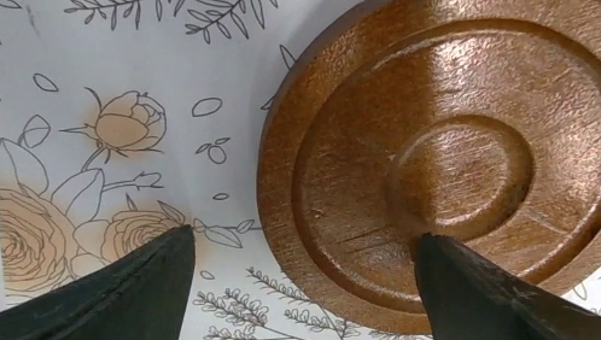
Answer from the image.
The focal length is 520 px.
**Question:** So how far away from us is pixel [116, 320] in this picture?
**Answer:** 9 centimetres

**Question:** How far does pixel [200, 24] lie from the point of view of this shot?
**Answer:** 12 centimetres

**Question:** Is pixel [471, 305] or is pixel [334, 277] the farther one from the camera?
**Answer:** Pixel [334, 277]

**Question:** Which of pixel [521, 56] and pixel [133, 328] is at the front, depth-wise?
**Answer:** Pixel [133, 328]

